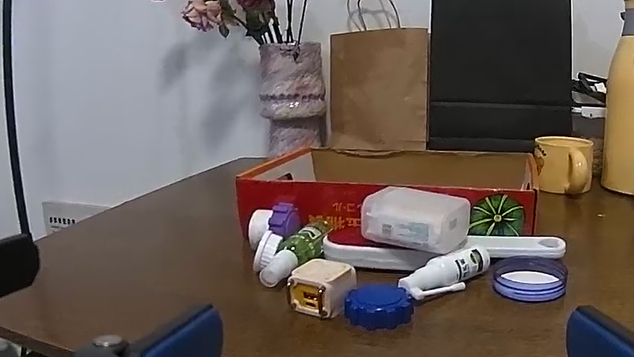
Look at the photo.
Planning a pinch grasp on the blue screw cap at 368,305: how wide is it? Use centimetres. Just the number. 5.2
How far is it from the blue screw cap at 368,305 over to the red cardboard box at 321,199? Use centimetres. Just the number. 18.5
